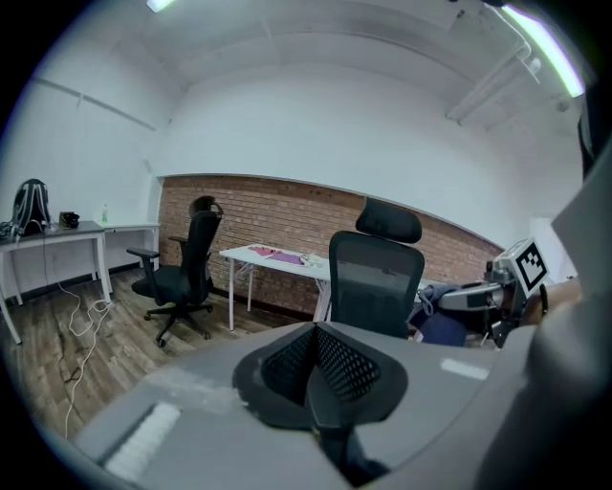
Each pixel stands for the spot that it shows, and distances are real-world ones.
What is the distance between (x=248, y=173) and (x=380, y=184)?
4.081 feet

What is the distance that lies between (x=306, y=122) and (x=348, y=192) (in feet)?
2.641

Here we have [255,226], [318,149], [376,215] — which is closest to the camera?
[376,215]

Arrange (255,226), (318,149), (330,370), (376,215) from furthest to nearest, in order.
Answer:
(255,226)
(318,149)
(376,215)
(330,370)

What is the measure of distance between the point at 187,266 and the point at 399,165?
6.189 feet

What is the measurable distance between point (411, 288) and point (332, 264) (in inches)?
16.95

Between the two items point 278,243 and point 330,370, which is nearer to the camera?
point 330,370

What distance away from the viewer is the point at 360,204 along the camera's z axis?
4.309ft

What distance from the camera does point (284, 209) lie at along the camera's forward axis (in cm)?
138.2

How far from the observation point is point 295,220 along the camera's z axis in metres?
1.389

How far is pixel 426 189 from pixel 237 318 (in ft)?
7.435

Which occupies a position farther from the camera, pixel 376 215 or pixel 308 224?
pixel 308 224

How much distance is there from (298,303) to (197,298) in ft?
3.216

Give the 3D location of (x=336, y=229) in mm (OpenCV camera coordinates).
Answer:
(242, -229, 1367)

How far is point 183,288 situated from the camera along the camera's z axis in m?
0.742

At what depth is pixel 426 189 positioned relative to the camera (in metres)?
1.104

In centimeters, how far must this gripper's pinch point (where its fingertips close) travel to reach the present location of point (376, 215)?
56.2

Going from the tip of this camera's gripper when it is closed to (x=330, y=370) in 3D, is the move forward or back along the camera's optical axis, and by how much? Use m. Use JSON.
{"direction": "back", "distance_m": 0.031}

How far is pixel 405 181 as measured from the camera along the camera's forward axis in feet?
3.664

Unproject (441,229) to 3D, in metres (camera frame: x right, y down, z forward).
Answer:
(1.429, -0.262, 1.254)

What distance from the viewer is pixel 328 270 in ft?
3.265

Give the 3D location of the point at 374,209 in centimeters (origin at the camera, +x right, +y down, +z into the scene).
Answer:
(26.3, -18.3, 55.7)

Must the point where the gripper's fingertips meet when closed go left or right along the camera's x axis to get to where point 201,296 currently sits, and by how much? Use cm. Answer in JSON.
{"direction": "left", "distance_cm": 81.2}

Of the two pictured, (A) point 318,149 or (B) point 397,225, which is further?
(A) point 318,149

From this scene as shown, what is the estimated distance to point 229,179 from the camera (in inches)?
54.37

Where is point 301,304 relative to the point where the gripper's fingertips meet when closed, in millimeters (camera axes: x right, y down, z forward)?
(-111, 513, 1406)

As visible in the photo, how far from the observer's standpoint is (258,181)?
1.361m
